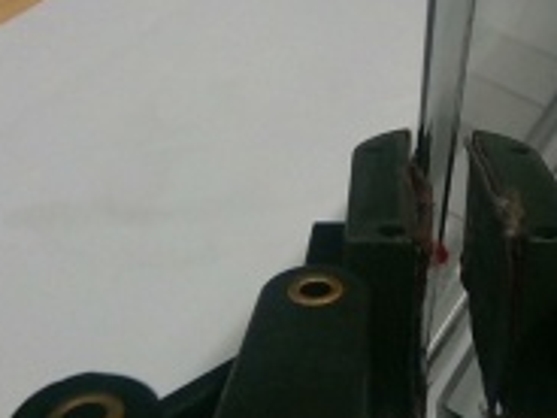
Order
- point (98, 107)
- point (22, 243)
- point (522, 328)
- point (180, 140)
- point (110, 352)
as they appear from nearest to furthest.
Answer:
point (522, 328)
point (110, 352)
point (22, 243)
point (180, 140)
point (98, 107)

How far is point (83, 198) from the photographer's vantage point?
26.0cm

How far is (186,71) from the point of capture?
304 mm

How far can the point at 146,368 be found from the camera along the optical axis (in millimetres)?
208

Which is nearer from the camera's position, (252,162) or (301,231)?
(301,231)

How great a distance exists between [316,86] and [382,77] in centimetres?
2.9

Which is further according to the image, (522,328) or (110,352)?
(110,352)

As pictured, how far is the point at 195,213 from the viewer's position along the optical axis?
24.6 cm

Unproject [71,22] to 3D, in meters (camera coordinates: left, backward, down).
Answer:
(0.103, -0.345, -0.095)

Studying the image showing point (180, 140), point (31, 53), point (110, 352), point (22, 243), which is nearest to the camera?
point (110, 352)

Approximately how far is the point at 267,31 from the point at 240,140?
0.08 meters

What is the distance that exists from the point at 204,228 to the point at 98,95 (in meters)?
0.10

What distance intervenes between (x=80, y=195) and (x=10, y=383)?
0.245ft

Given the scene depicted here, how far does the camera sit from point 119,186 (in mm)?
261

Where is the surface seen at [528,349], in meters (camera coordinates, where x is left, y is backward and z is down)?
(-0.027, -0.069, 0.015)

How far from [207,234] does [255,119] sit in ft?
0.20

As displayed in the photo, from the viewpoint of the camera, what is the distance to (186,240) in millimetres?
239

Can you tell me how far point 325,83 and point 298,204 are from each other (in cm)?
7.0

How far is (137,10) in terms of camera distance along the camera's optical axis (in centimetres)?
34.5

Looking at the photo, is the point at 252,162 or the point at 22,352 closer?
the point at 22,352

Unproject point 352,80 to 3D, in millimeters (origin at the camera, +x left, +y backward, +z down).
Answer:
(-33, -283, -56)

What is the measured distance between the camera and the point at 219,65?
0.30m

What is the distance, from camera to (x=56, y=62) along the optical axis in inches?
12.68
